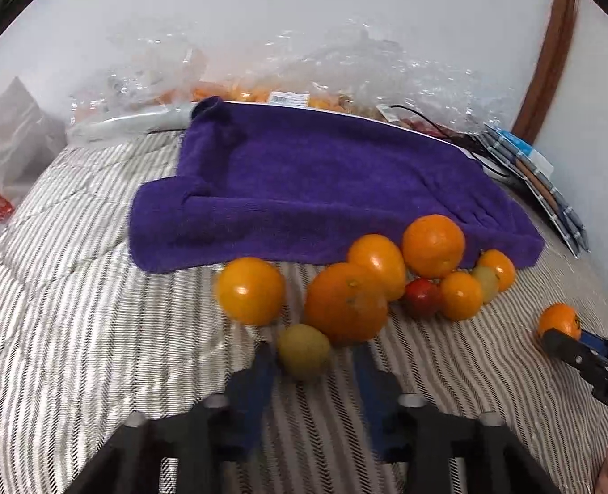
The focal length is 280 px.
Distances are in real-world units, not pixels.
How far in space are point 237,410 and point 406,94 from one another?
19.63 inches

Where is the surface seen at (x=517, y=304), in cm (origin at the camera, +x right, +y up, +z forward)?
(18.6, -4.4, 18.2)

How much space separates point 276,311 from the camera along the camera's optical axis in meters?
0.125

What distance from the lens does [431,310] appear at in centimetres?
14.6

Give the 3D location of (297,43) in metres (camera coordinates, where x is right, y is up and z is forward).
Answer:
(-0.015, 0.348, 0.371)

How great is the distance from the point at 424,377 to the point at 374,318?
49mm

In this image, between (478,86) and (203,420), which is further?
(478,86)

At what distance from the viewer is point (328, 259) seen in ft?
0.548

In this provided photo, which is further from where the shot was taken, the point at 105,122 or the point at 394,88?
the point at 394,88

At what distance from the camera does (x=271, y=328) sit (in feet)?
0.441

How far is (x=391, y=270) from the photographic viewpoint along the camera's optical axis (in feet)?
0.478

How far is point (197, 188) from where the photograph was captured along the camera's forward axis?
142mm

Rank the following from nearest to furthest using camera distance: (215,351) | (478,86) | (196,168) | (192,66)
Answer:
(215,351) → (196,168) → (192,66) → (478,86)

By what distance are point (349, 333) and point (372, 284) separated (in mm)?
26

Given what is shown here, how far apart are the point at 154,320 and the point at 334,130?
28.4 centimetres

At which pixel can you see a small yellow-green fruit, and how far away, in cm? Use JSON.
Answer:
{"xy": [303, 350], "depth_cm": 10.7}

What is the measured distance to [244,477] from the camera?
78mm

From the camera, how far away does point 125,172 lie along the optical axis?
0.220 metres
